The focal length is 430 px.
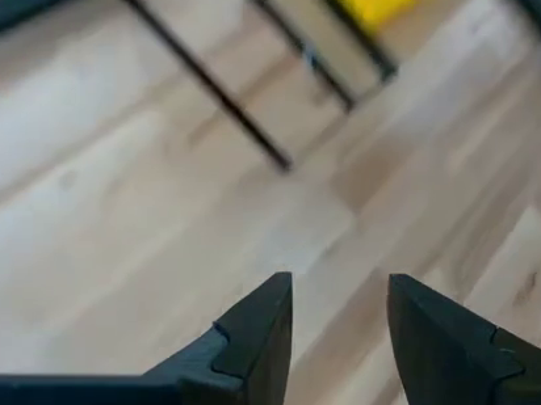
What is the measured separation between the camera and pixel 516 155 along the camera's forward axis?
17.85 inches

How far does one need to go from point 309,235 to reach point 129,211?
142 mm

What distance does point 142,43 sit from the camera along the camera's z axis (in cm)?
35.6

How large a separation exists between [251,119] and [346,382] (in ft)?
0.758

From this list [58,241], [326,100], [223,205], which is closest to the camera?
[58,241]

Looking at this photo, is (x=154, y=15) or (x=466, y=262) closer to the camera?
(x=154, y=15)

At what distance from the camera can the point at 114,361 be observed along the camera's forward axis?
292 mm

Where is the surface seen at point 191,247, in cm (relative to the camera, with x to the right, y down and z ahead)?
(-5.9, 3.4, 32.6)

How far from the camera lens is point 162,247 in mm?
320

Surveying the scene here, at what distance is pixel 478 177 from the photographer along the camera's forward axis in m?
0.429

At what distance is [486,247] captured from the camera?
1.342ft

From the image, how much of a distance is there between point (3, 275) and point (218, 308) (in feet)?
0.463

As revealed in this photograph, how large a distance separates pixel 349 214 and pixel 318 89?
4.73 inches

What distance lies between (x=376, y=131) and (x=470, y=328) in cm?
35.2

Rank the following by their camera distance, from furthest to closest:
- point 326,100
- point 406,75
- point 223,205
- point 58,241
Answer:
point 406,75
point 326,100
point 223,205
point 58,241

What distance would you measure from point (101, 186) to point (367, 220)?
21.7cm

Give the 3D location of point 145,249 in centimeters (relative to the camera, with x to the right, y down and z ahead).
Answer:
(-9.0, 3.5, 31.6)

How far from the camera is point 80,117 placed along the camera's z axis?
1.073ft

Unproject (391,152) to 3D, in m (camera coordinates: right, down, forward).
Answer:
(0.117, -0.048, 0.403)

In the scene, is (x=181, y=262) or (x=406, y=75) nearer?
(x=181, y=262)

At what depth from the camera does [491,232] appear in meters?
0.415

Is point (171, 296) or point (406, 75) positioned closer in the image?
point (171, 296)

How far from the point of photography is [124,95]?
1.118 ft
